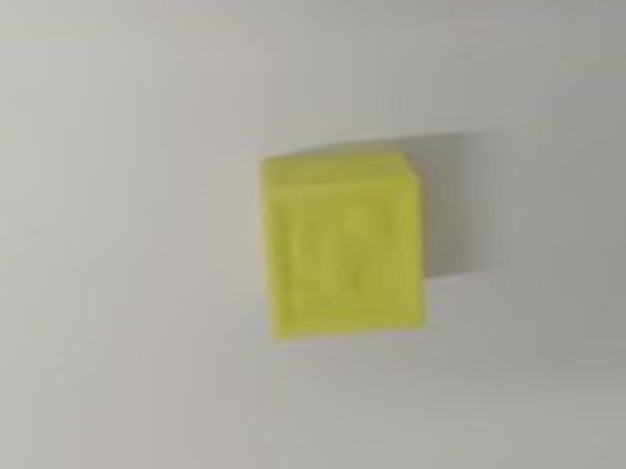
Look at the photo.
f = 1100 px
Operator: What distance separates the point at (x=592, y=235) from the point at (x=111, y=135)? Answer in millimeters.
Robot: 189 millimetres.
Operator: What's the as-the-crow-flies distance from the point at (x=190, y=404) to the point at (x=557, y=331)? Answer in millimeters.
Robot: 151 millimetres.
Operator: How far does the point at (x=164, y=268) sit from the point at (x=551, y=18)? Answer in millimeters.
Robot: 173 millimetres.
Operator: If I'm looking through this camera, how far away is the point at (x=111, y=135)? Answer in millimeters.
Robot: 417 millimetres.
Operator: Estimate how far from the lens the point at (x=592, y=235) is. Answer in millimeters.
Robot: 434 millimetres.
